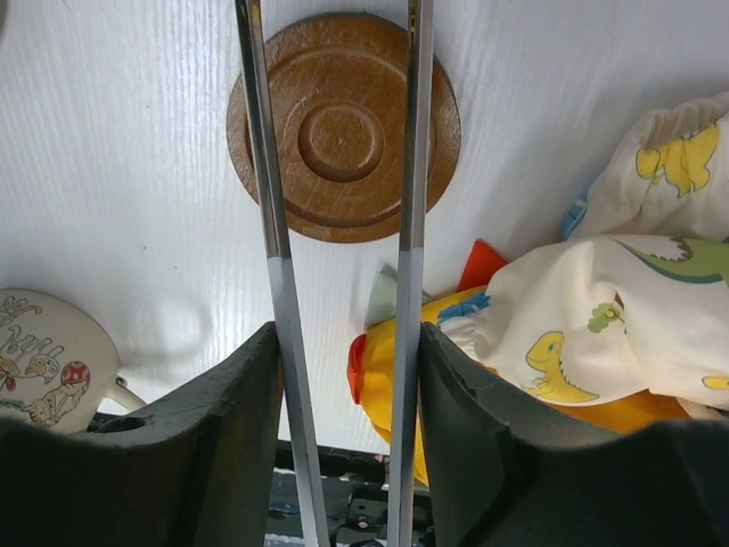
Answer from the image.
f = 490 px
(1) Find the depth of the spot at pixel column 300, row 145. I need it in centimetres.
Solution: 23.6cm
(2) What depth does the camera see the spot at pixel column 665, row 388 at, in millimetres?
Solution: 234mm
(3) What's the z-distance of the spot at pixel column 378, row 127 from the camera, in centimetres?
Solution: 22.7cm
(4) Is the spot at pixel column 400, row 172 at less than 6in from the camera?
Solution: no
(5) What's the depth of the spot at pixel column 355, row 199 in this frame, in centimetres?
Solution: 24.9cm
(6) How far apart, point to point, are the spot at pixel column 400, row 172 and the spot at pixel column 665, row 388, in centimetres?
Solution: 16.2cm
